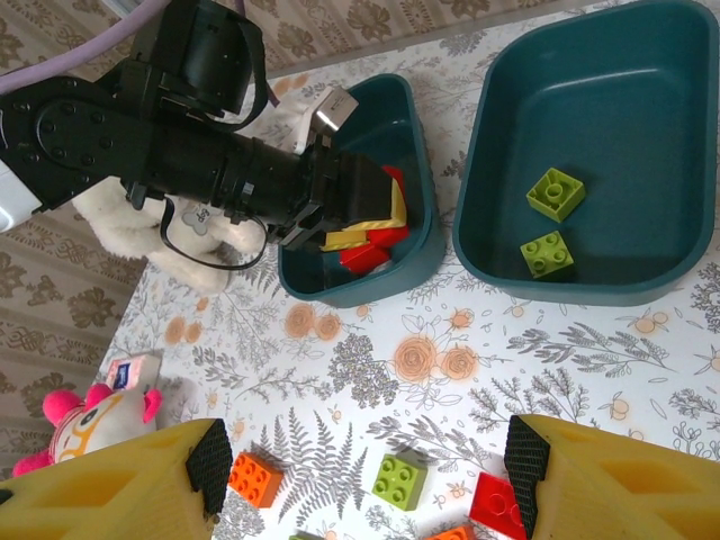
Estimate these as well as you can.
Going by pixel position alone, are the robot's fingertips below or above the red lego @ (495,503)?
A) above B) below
A)
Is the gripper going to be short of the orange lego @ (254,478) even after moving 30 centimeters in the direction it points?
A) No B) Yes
A)
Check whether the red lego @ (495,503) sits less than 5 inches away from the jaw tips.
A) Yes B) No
B)
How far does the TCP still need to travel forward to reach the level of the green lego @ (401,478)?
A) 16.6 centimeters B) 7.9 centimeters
A)
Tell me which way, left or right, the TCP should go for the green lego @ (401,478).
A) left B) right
B)
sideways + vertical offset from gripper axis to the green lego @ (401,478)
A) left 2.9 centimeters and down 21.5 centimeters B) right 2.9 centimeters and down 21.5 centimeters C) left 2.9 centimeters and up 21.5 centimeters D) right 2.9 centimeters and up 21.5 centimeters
B)
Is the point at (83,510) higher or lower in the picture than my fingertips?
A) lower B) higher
A)
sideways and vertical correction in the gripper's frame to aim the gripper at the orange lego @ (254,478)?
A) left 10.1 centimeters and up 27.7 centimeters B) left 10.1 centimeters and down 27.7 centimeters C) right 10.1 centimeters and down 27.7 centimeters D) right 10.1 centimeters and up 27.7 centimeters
B)
